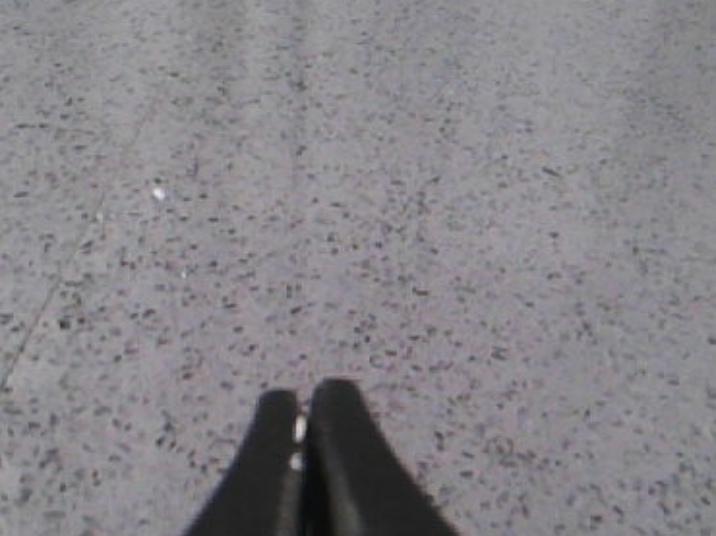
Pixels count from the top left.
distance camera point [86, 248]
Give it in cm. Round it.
About 22 centimetres.

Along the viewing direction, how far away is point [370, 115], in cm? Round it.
About 30 centimetres.

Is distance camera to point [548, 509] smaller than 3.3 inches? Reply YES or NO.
NO.

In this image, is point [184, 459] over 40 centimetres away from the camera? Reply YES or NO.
NO.

